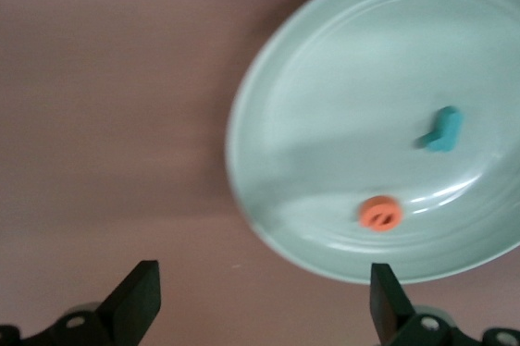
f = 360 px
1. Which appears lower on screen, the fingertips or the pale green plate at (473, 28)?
the fingertips
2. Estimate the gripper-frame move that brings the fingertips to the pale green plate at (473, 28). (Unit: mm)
right by 99, then up by 112, then forward by 21
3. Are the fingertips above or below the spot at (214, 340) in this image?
above
